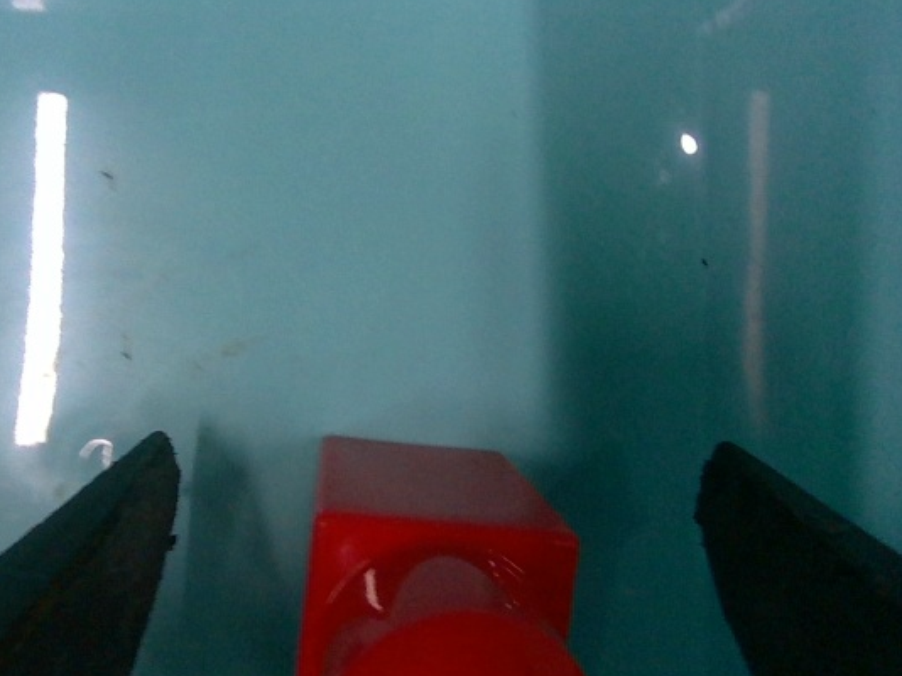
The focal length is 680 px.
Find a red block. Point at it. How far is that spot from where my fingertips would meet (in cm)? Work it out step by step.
Where the fingertips would meet: pixel (431, 464), depth ~ 10.1 cm
Red block: pixel (433, 561), depth ~ 7.7 cm
Ahead = object depth - fingertip depth = 7.7 - 10.1 = -2.4 cm
Right of the fingertips ~ -0.2 cm
Down from the fingertips ~ 0.6 cm
Total distance = sqrt(ahead**2 + right**2 + down**2) = sqrt((-2.4)**2 + (-0.2)**2 + 0.6**2) = 2.5 cm
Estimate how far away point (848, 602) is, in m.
0.073
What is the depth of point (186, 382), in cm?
11.1
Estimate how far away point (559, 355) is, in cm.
11.6
